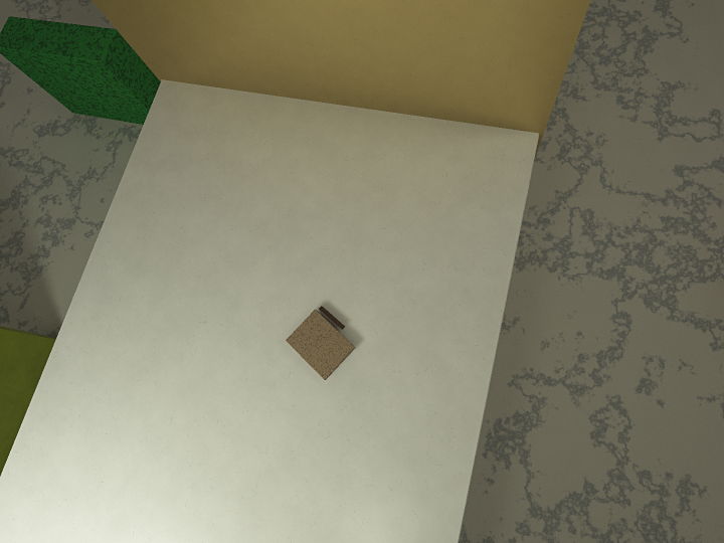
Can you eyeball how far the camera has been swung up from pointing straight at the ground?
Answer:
18 degrees.
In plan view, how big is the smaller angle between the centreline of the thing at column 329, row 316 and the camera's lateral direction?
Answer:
42 degrees.
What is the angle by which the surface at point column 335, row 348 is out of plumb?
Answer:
90 degrees.
